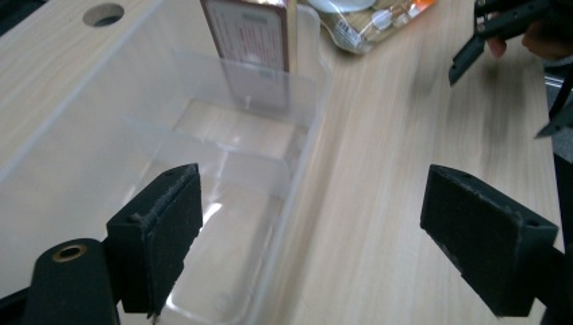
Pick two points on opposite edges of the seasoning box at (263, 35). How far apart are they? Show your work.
True span ≈ 6.0 cm
Edge pixels: (212, 35), (295, 35)
Span in pixels = 295 - 212 = 83 px
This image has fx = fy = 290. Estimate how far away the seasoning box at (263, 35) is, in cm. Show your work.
Distance from the camera = focal length × true span / span in pixels = 290 × 6.0 / 83 = 21.0 cm
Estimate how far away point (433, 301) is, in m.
0.206
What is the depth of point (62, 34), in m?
0.348
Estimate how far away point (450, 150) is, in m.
0.269
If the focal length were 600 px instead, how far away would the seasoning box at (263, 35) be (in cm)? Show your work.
Distance from the camera = focal length × true span / span in pixels = 600 × 6.0 / 83 = 43.4 cm
